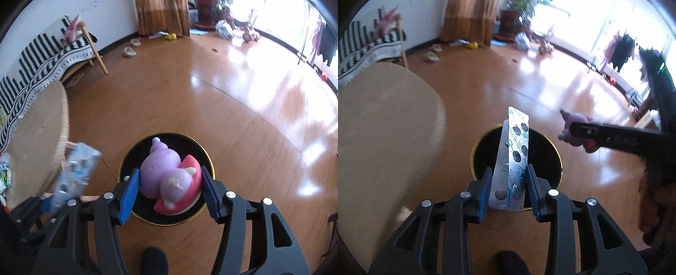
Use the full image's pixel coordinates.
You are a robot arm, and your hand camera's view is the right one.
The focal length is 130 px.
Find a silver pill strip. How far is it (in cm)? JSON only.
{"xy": [513, 160], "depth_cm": 12.2}
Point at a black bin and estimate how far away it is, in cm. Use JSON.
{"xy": [547, 152], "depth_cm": 38.7}
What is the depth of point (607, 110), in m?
1.176
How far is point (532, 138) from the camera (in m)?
0.398
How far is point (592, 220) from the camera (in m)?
0.047
